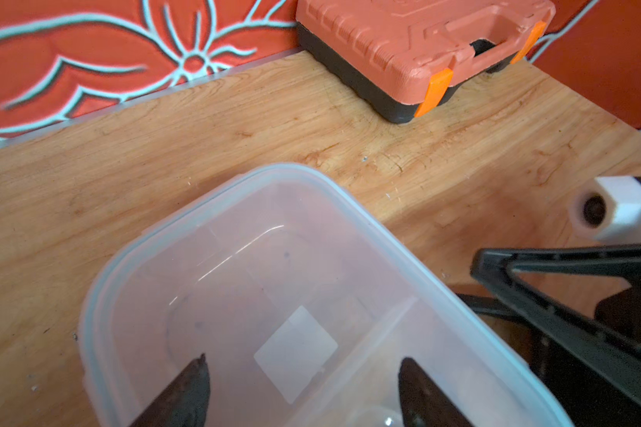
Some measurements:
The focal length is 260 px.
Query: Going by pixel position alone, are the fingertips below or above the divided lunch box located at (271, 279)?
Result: below
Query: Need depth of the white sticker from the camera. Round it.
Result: about 7 in
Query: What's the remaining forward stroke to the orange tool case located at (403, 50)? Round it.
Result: about 9 in
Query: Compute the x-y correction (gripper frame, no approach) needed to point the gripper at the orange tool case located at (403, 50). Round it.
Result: right 4 in, up 4 in
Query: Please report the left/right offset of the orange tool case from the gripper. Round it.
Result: right 4 in
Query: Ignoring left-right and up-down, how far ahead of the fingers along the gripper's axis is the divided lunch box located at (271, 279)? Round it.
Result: about 4 in
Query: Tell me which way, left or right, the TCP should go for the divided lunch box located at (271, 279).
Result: left
